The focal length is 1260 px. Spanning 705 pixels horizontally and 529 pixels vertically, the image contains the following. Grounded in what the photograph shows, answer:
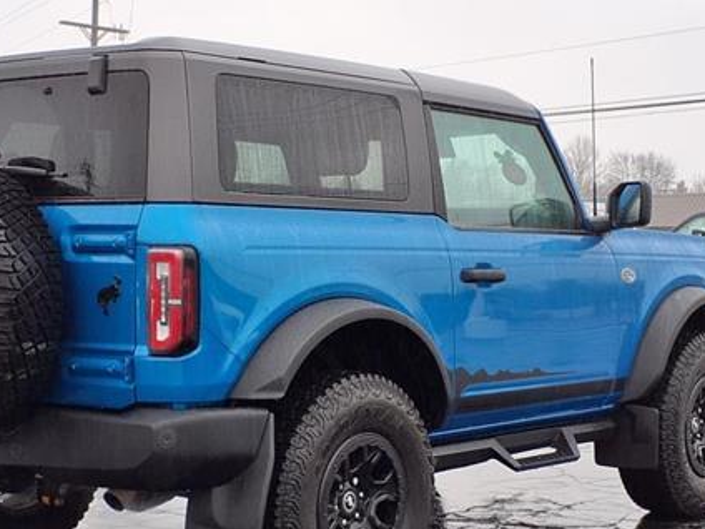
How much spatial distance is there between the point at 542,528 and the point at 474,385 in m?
1.38

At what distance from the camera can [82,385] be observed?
4.22 meters

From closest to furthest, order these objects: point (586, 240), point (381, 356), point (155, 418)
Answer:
point (155, 418) < point (381, 356) < point (586, 240)

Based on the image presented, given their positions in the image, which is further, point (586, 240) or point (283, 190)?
point (586, 240)

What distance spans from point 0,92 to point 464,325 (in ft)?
6.70

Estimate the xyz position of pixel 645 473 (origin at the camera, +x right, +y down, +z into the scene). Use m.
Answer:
(1.46, 1.04, 6.33)

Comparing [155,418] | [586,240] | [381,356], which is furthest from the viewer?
[586,240]

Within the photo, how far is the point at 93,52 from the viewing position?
177 inches

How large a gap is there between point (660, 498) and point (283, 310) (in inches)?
113

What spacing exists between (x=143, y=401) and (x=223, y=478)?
37cm

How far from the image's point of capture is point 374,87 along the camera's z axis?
16.9 feet

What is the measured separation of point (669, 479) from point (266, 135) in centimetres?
290

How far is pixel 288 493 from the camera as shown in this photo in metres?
4.30

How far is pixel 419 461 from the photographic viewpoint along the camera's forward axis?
15.7 feet

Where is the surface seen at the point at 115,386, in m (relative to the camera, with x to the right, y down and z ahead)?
(-0.78, 0.40, 4.15)

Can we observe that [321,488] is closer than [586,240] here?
Yes

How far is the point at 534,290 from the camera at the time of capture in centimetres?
551

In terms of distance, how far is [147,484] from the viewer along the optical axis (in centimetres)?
408

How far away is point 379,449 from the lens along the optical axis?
4.68 meters

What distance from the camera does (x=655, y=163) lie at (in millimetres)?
67731

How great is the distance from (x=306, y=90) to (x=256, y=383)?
4.06 feet

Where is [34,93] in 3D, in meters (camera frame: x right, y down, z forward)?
(-1.19, -0.64, 4.72)

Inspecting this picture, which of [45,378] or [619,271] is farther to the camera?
[619,271]
